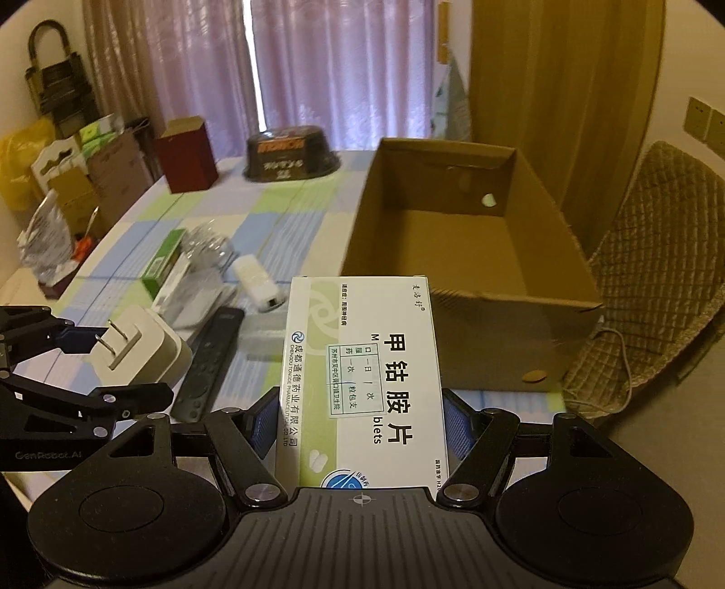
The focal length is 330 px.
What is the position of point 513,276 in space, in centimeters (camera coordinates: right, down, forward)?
(20.5, -5.1, 42.7)

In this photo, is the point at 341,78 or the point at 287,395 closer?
the point at 287,395

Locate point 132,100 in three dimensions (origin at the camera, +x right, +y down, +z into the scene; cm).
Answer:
(-130.6, -121.3, 130.8)

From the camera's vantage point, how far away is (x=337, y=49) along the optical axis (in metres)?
1.160

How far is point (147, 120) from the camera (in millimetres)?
1370

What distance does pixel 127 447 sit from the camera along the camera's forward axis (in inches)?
2.55

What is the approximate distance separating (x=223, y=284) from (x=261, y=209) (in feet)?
0.712

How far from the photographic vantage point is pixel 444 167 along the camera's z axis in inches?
18.65

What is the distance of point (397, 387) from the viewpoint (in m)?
0.129

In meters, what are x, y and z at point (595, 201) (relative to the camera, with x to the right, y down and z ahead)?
(0.648, -0.311, 0.740)

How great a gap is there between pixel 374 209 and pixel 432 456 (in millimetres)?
365

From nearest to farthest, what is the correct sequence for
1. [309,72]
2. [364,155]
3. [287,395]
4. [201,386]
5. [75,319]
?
1. [287,395]
2. [201,386]
3. [75,319]
4. [364,155]
5. [309,72]

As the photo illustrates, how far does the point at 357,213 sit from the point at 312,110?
1402mm

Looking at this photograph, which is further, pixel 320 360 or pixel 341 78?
pixel 341 78

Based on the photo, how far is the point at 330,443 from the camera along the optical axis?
0.117m

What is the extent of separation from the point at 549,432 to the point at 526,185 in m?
0.420

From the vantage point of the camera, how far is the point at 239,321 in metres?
0.377

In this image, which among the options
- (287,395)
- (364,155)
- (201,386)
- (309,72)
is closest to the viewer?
(287,395)

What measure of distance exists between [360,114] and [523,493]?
165.0 cm

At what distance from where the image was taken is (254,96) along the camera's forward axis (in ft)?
4.327

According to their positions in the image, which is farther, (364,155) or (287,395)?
(364,155)

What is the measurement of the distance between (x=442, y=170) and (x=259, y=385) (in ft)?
1.308

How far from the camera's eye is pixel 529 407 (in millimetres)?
300
